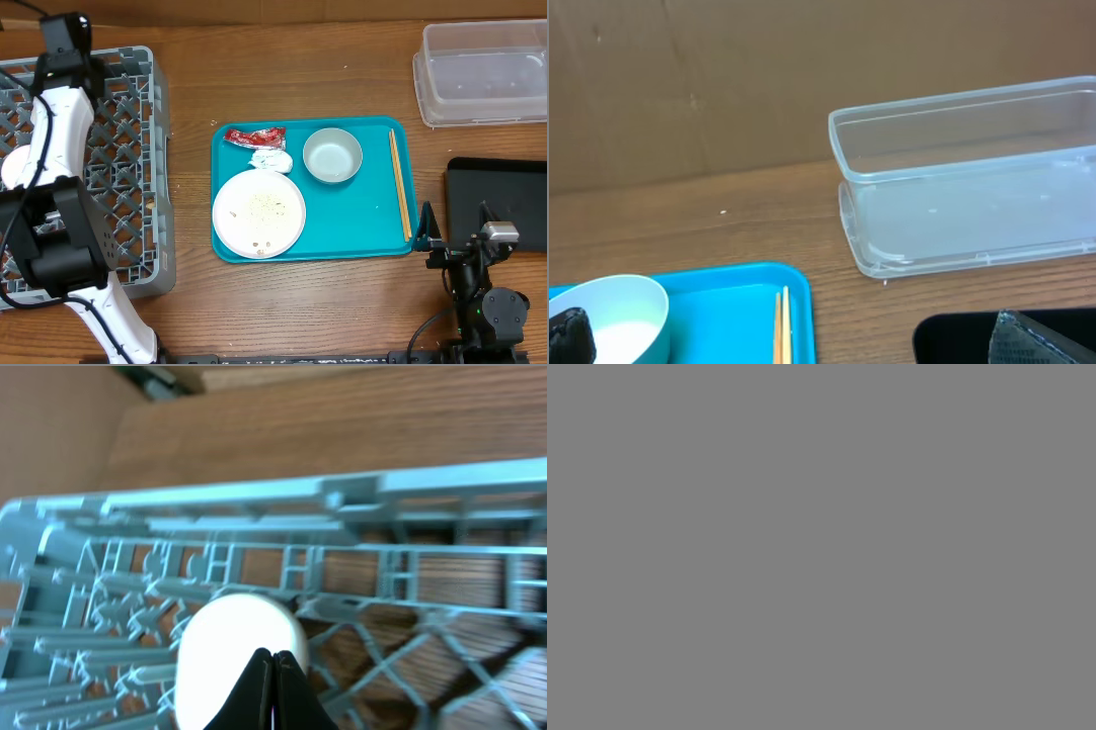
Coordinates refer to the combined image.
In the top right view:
Query: which way to nudge the arm for the tub at pixel 1014,169, left or right
Result: right
Query: How far ahead of your fingertips is the bowl at pixel 609,322, counting only the way the gripper faces? Report lengths in centimeters.
Result: 20.3
Query: What lateral correction lines the TCP up with the chopsticks at pixel 782,342? Report lengths in centimeters. Count right as positive.
Result: -0.7
Query: to reach the bowl at pixel 609,322 do the jaws go right? Return a boolean.
Result: false
Query: How far must the end effector move forward until its tips are level with the chopsticks at pixel 782,342? Report lengths in centimeters.
Result: 16.7
